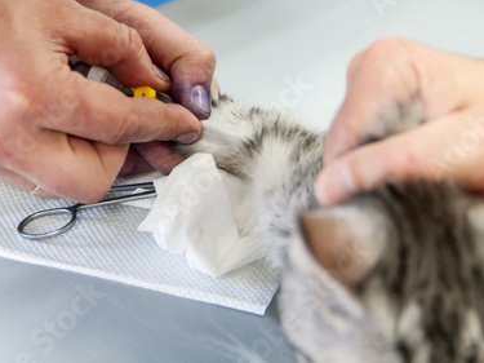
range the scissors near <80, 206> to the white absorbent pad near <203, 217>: 7.2 centimeters
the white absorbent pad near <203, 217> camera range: 43.8 centimeters
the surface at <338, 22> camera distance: 61.4 centimeters
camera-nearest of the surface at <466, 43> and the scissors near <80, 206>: the scissors near <80, 206>
